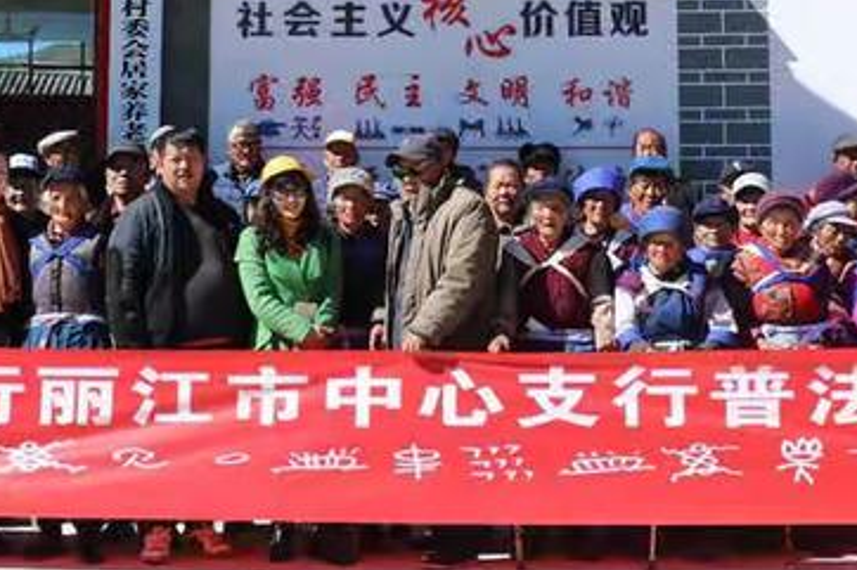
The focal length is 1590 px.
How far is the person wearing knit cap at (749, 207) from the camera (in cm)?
703.9
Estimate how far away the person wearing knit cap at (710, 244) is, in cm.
616.0
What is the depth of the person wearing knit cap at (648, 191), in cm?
680.9
